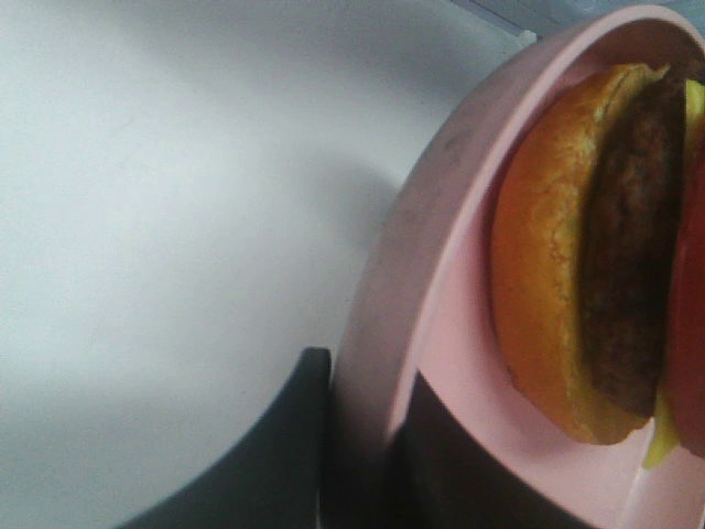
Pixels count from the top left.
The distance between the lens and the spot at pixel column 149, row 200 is 189 mm.
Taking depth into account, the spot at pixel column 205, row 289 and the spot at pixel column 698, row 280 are 157 mm apart.
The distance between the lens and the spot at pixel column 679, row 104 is 118 mm.
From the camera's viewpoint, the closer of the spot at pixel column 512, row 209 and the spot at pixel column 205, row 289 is the spot at pixel column 512, row 209.
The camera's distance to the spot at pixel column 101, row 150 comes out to 178 mm.
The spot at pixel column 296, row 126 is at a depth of 237 mm.
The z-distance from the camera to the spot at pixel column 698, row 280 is 105 mm.
